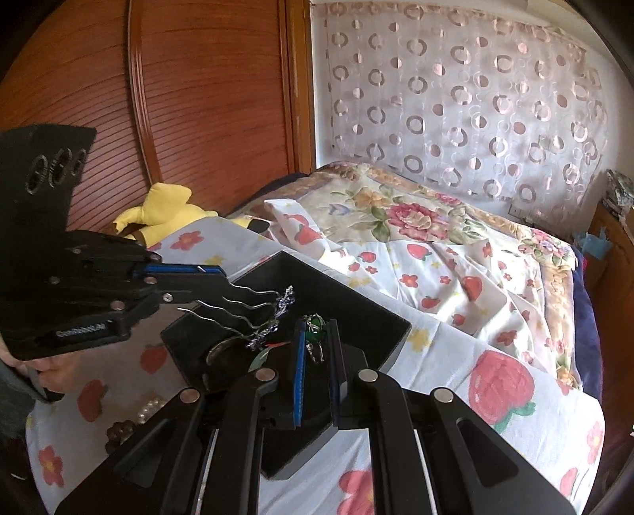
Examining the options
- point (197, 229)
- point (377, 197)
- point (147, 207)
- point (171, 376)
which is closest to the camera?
point (171, 376)

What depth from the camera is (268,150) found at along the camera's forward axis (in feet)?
3.405

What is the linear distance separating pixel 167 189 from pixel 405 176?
1.753 metres

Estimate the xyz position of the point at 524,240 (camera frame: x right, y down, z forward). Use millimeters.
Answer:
(885, -113, 753)

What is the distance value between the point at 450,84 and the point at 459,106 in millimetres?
174

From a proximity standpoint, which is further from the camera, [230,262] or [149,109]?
[149,109]

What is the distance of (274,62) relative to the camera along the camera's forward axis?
2.631 ft

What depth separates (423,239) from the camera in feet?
2.543

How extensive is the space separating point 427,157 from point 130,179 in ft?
6.015

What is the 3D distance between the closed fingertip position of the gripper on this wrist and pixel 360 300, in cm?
5.2

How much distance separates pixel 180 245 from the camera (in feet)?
1.104

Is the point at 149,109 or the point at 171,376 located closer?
the point at 171,376

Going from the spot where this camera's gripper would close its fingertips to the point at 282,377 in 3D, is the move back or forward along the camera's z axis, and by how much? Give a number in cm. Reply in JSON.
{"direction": "back", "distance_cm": 4.8}

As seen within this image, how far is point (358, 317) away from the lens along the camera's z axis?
0.174m

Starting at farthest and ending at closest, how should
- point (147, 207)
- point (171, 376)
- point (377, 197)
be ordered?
1. point (377, 197)
2. point (147, 207)
3. point (171, 376)

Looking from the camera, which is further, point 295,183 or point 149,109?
point 295,183

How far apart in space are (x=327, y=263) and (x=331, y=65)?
1.895 m

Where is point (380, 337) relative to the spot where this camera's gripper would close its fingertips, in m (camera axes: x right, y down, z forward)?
(0.044, 0.012, 0.030)

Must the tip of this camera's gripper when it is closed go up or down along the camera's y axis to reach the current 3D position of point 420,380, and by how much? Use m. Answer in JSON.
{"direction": "down", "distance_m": 0.055}

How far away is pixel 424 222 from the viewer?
0.869 meters

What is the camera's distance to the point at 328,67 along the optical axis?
60.24 inches

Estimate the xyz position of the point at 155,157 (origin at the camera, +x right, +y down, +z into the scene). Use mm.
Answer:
(-524, -361, 617)

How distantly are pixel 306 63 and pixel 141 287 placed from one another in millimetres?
2193

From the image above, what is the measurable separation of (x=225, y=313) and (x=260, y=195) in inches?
36.73

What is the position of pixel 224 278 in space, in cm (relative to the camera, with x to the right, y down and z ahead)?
(-5.6, 0.7, 14.2)

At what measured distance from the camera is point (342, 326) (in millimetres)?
191

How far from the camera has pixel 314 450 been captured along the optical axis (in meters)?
0.117
